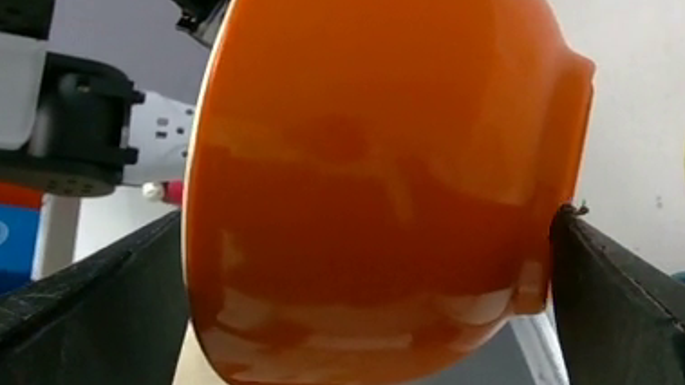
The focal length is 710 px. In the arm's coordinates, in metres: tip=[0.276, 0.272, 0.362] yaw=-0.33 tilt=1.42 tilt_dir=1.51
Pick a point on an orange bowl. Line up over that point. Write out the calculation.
Orange bowl: at (384, 122)
Spot straight below the gripper: right of the image
Error right in the image ≈ 0.037 m (measured parallel to the ground, though from here the point appears left of the landing spot)
Error up in the image ≈ 0.005 m
Image right, in the arm's axes = (cos(yaw), sin(yaw)) = (cos(-0.33), sin(-0.33)) = (0.946, -0.324)
Image up, in the arm's axes = (-sin(yaw), cos(yaw)) = (0.324, 0.946)
Move = error right × image right + error up × image up = 0.037 × (0.946, -0.324) + 0.005 × (0.324, 0.946) = (0.037, -0.007) m
Target = tip + move = (0.276, 0.272) + (0.037, -0.007) = (0.313, 0.265) m
Distance to move = √(0.037² + (-0.007)²) = 0.038 m
Lined up to begin with (within 0.02 m)? 0.038 ≥ 0.02, so no
